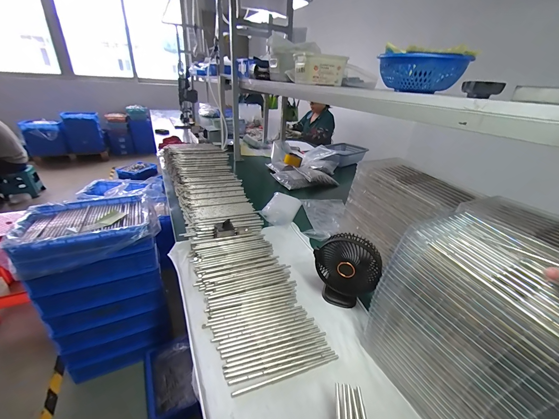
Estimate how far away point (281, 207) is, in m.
1.036
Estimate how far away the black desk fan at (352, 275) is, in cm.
60.6
